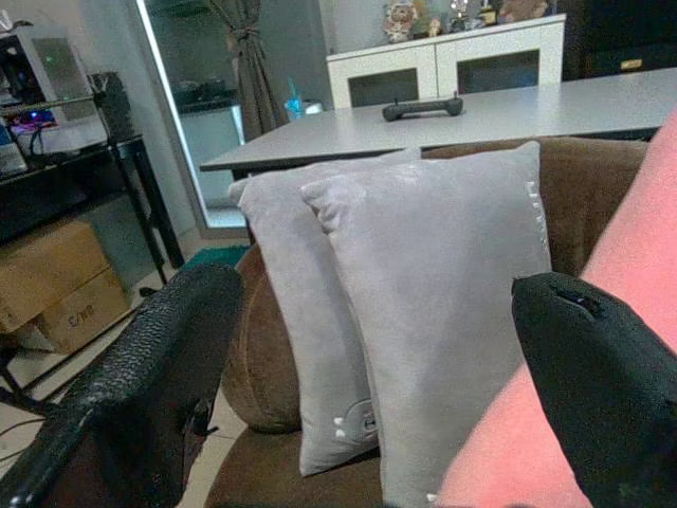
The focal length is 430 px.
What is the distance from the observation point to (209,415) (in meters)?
0.08

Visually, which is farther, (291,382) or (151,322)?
(291,382)

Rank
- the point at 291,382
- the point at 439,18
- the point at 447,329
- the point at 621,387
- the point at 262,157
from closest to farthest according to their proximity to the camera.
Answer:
the point at 621,387 < the point at 447,329 < the point at 291,382 < the point at 262,157 < the point at 439,18

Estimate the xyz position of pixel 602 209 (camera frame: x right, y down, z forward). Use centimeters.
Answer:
(36.0, -6.2, 58.8)

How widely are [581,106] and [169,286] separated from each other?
1034 mm

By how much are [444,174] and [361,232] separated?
11.2 centimetres

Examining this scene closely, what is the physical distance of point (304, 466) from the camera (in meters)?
0.59

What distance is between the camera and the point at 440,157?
28.28 inches

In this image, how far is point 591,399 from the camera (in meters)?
0.07

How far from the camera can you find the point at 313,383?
567 millimetres

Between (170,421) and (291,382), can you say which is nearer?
(170,421)

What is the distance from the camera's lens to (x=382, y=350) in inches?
17.94

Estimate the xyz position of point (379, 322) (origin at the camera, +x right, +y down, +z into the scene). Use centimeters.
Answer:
(4.0, 7.1, 45.1)

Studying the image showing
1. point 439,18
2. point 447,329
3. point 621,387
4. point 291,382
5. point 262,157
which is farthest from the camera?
point 439,18

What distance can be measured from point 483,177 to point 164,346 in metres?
0.46

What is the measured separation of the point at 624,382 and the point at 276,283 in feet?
1.67

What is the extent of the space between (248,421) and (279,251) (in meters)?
0.32

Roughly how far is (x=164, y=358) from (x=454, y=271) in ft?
1.31

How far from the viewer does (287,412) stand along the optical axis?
660 millimetres

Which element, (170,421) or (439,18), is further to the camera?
(439,18)

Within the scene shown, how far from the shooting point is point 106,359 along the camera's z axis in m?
0.06

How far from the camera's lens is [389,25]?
1621 mm

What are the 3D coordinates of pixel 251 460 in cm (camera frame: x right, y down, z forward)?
(-13.5, 31.4, 65.3)
